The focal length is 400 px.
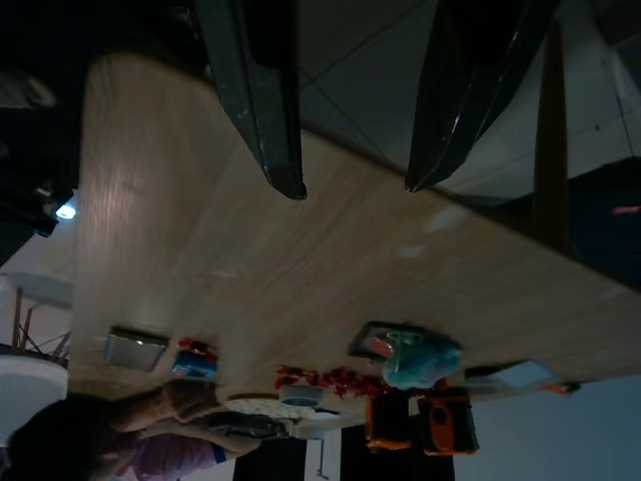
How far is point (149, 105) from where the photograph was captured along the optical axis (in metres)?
0.20

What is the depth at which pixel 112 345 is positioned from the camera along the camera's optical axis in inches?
20.27

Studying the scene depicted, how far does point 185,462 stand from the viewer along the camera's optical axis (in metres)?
1.04

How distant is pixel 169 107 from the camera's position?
19.5 cm

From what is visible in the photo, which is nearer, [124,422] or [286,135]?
[286,135]

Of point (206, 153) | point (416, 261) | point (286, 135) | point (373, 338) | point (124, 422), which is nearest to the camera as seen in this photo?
point (286, 135)

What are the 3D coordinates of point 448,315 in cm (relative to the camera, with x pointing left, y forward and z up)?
(-12.5, 39.8, -7.2)

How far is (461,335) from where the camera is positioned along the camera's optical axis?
1.458 ft

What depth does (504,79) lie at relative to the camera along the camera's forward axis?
2.66 inches

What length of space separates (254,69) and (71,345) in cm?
62.6

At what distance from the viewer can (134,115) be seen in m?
0.20

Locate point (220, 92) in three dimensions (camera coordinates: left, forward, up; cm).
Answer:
(1.8, 7.0, 2.7)

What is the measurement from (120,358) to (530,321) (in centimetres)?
52.8

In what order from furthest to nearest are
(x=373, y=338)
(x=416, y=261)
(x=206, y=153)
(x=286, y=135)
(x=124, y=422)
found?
(x=124, y=422) > (x=373, y=338) > (x=416, y=261) > (x=206, y=153) > (x=286, y=135)

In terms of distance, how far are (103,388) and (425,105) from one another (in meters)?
0.92

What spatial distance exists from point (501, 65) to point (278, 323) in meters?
0.40

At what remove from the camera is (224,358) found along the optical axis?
573 millimetres

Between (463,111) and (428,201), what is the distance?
0.18m

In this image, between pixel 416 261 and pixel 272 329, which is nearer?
pixel 416 261

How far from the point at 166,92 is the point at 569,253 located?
0.29 metres

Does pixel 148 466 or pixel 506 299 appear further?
pixel 148 466

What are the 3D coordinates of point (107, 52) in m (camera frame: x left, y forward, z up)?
(0.096, 0.176, 0.084)

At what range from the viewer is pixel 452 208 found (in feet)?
0.83
